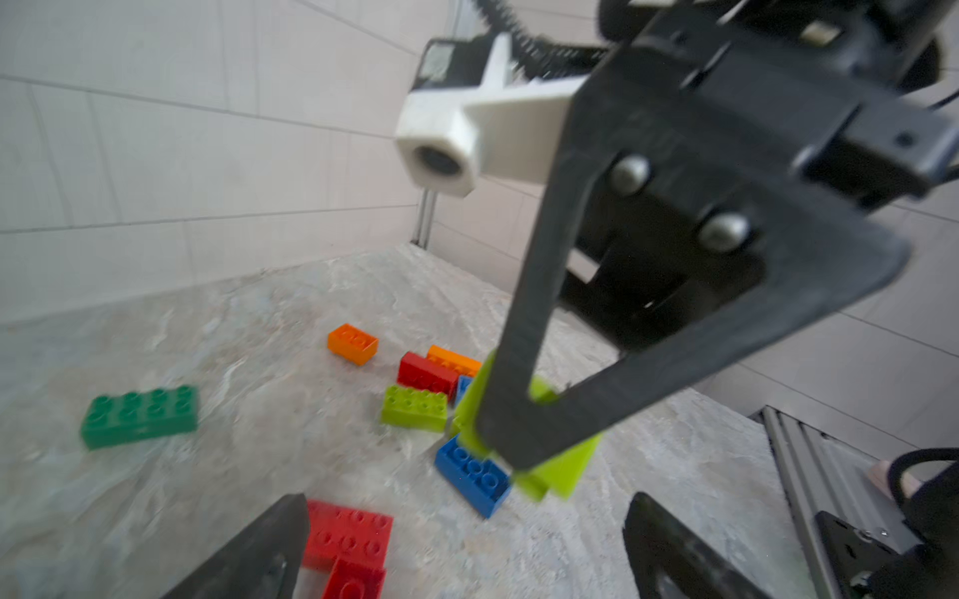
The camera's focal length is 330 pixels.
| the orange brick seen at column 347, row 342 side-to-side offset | Left 5.2 inches |
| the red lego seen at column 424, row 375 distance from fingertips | 10.2 inches |
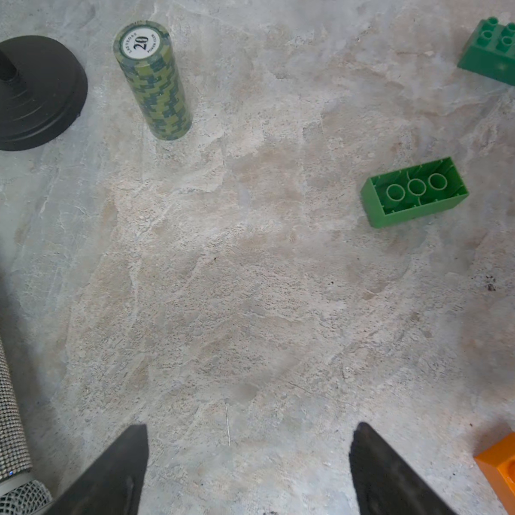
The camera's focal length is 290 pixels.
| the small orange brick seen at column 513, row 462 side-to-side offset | Right 5.9 inches |
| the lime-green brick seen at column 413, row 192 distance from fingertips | 7.8 inches |
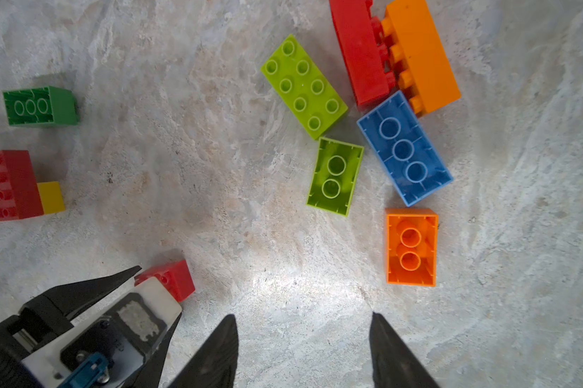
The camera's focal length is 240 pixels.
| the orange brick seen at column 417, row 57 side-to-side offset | Right 2.6 inches |
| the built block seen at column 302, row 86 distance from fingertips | 5.5 inches |
